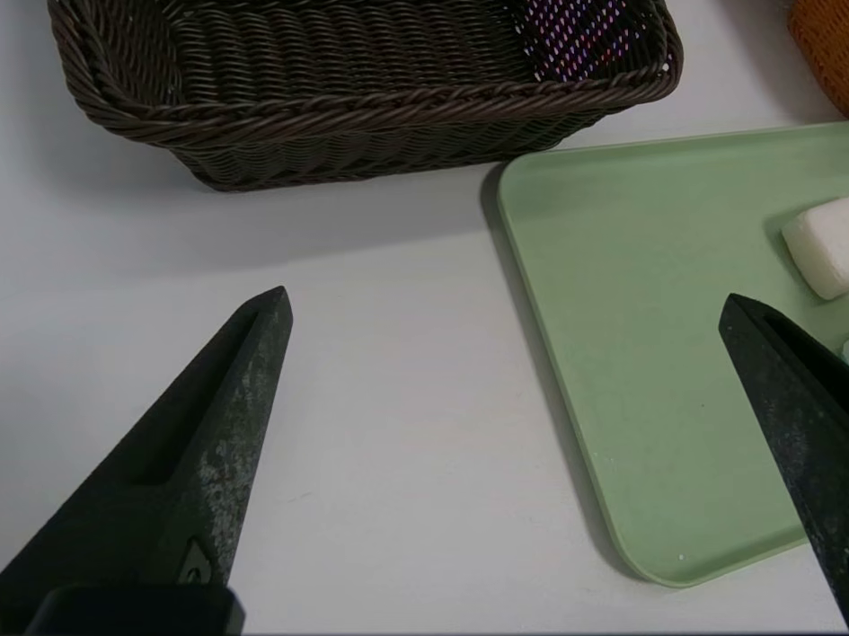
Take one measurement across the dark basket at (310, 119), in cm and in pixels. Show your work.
Real size ≈ 27.3 cm
Edges: (74, 95), (666, 95)
Apparent size = 666 - 74 = 592 px
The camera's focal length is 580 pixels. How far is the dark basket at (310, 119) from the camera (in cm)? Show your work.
Distance = focal length × real size / apparent size = 580 × 27.3 / 592 = 26.7 cm
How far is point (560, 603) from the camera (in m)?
0.285
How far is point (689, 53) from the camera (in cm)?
46.6
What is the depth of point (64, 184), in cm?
31.7
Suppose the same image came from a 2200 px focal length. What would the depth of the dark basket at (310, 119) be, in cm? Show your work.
Distance = focal length × real size / apparent size = 2200 × 27.3 / 592 = 101.5 cm
